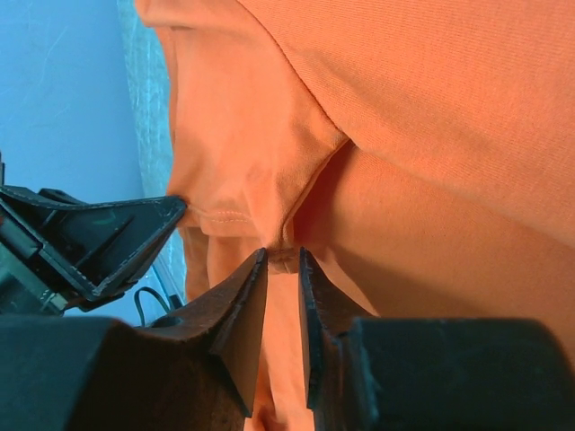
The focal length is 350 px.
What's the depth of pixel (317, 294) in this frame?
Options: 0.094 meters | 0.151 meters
0.094 meters

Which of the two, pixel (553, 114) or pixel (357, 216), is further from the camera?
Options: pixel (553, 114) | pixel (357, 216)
pixel (357, 216)

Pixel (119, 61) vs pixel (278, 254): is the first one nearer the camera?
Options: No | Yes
No

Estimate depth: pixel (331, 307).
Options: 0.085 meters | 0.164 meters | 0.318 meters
0.085 meters

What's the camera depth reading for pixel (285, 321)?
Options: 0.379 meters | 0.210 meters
0.210 meters

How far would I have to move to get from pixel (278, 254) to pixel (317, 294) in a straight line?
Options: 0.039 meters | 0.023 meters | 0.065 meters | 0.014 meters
0.065 meters

